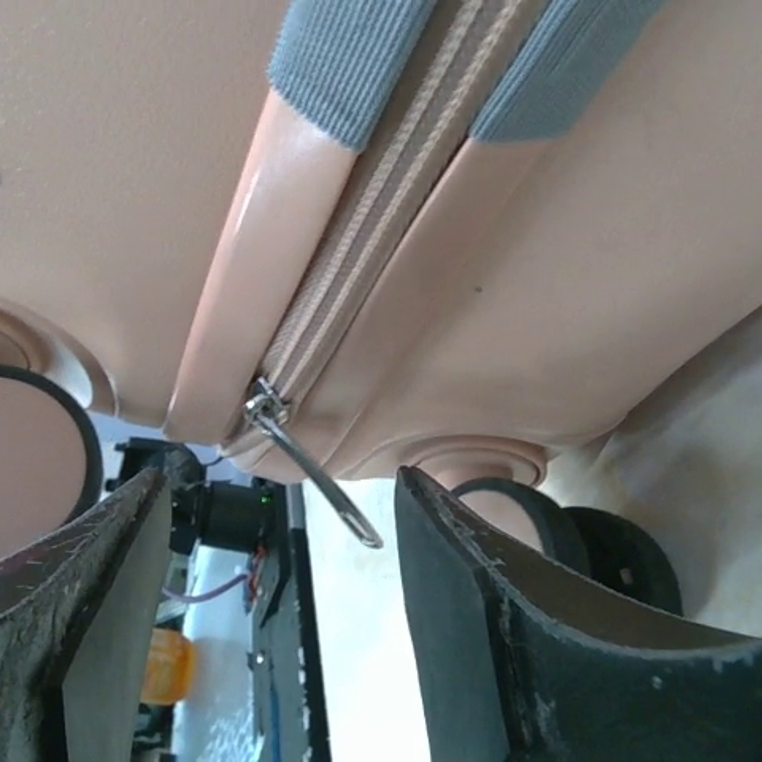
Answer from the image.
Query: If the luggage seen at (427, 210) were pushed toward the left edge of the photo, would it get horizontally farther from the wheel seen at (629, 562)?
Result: yes
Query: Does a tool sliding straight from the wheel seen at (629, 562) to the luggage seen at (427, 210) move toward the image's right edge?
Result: no
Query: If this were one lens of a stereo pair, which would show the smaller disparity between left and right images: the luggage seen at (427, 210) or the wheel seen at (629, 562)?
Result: the wheel
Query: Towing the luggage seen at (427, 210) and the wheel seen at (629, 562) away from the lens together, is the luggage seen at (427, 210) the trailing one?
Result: yes
